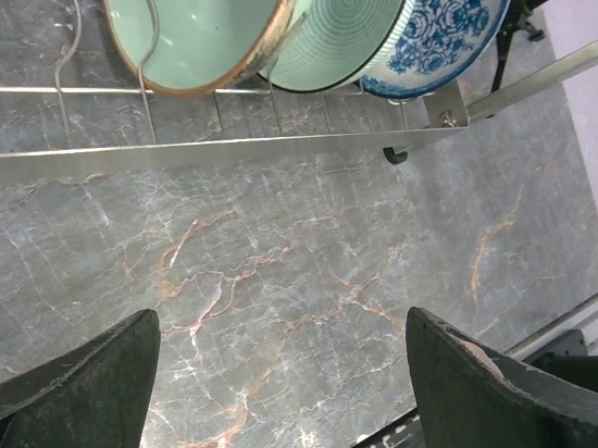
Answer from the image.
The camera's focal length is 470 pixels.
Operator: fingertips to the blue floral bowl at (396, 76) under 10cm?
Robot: no
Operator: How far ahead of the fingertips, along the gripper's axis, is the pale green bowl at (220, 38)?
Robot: Approx. 16.5cm.
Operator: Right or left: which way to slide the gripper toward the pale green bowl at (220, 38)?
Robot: Left, I think.
